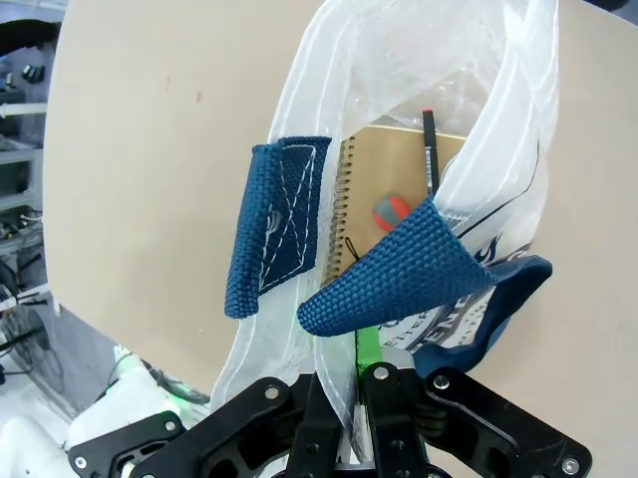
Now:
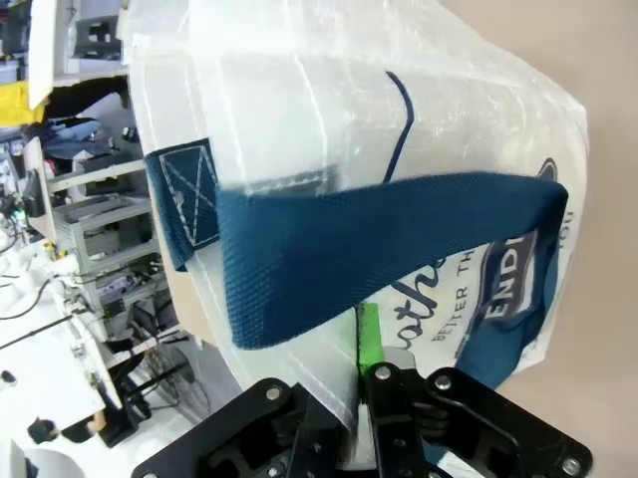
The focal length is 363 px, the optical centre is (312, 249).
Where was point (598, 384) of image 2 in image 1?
hidden
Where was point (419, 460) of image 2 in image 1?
on the gripper
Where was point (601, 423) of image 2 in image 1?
hidden
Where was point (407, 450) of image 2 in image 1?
on the gripper
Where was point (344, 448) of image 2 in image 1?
on the gripper
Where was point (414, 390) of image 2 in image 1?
on the gripper
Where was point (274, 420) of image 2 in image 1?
on the gripper
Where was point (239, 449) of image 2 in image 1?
on the gripper
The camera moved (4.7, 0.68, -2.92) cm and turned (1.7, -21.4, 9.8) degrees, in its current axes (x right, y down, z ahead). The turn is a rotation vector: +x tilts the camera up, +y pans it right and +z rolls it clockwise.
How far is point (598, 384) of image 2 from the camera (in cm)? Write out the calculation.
Match in image 1: hidden, so can't triangulate
Depth by eye ~ 28.6 cm
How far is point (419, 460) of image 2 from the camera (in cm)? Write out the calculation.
Match in image 1: it moves with the camera, so can't triangulate
Depth by eye ~ 6.7 cm
